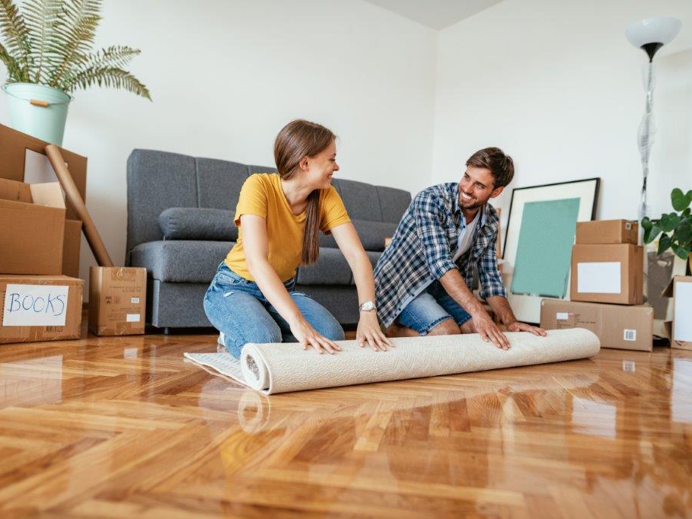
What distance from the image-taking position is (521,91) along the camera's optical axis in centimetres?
420

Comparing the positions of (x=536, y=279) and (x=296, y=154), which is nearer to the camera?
(x=296, y=154)

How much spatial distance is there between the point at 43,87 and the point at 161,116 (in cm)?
94

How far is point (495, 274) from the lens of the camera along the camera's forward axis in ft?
7.48

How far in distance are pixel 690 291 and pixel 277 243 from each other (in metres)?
2.17

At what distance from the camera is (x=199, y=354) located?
6.26 ft

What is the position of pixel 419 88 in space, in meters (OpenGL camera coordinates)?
(0.67, 1.54, -4.88)

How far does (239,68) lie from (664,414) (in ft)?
11.3

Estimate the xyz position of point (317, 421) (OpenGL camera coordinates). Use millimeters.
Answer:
(-60, -338, -1129)

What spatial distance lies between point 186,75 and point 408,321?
2.42 meters

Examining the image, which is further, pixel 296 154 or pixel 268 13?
pixel 268 13

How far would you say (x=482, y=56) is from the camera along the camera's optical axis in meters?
4.56

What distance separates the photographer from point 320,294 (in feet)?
9.47

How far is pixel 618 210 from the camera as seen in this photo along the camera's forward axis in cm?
347

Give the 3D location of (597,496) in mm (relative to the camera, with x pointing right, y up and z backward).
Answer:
(369, -347, -786)

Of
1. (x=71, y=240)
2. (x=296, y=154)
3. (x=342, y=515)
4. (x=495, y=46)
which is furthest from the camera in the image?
(x=495, y=46)

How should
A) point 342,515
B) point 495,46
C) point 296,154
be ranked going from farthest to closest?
point 495,46 → point 296,154 → point 342,515

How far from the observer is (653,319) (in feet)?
9.29

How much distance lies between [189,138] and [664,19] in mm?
2921

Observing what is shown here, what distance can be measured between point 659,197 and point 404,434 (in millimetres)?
2906

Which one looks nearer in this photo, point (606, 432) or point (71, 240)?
point (606, 432)

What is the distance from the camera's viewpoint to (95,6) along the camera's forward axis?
108 inches

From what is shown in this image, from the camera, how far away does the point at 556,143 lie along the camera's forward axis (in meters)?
3.91
